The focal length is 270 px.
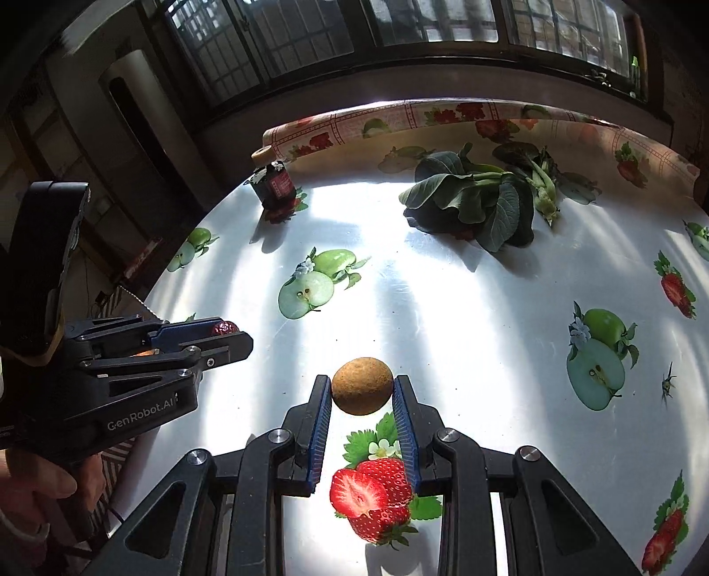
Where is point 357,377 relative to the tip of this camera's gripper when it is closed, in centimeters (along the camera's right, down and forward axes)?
(-0.1, -1.0, -1.6)

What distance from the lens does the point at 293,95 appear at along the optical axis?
1.036 metres

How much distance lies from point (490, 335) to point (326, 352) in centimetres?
12.9

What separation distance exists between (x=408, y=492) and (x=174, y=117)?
212.2 centimetres

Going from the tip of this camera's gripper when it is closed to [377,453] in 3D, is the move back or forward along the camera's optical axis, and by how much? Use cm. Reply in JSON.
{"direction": "forward", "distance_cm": 3.5}

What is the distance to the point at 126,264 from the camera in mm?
1405

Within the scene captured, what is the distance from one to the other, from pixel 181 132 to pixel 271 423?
199.4cm

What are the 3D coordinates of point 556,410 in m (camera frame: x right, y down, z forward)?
(0.137, 0.065, 0.142)

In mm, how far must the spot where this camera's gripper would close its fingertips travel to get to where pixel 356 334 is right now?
94

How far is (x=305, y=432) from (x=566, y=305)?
221 millimetres

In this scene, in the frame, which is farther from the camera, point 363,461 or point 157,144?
point 157,144

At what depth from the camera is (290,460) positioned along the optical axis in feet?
0.232

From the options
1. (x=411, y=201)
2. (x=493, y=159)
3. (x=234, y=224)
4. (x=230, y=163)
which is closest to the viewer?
(x=411, y=201)

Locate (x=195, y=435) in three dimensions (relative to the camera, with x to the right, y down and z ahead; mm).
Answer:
(-149, 111, 203)

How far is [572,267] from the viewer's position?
195mm

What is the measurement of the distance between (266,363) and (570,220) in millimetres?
353

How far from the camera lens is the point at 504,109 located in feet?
0.847

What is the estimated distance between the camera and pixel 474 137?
13.62 inches

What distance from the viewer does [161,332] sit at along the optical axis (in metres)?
0.146

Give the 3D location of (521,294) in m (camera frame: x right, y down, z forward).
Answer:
(0.137, -0.017, 0.198)

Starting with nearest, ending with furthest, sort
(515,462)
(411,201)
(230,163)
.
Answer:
(515,462) < (411,201) < (230,163)

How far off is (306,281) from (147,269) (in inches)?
55.17

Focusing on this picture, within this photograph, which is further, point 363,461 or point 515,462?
point 363,461

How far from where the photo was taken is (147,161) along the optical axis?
119.8 cm

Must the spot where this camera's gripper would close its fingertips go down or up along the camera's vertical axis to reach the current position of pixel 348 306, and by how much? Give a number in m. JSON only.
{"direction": "up", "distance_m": 0.044}

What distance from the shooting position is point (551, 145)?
0.961ft

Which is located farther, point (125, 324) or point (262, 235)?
point (262, 235)
